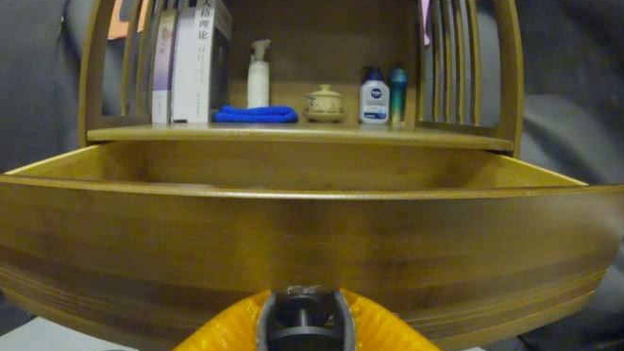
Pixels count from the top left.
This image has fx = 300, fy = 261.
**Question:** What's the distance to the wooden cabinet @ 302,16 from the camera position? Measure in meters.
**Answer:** ~0.590 m.

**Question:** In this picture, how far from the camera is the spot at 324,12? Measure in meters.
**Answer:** ~0.590 m.

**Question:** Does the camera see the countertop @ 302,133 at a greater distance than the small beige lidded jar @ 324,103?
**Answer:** No.

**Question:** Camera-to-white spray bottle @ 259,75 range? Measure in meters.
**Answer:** ~0.575 m.

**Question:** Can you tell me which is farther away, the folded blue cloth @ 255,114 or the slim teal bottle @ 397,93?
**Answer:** The slim teal bottle.

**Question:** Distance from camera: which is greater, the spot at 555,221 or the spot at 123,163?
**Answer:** The spot at 123,163.

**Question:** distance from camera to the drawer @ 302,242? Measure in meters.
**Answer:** ~0.138 m.

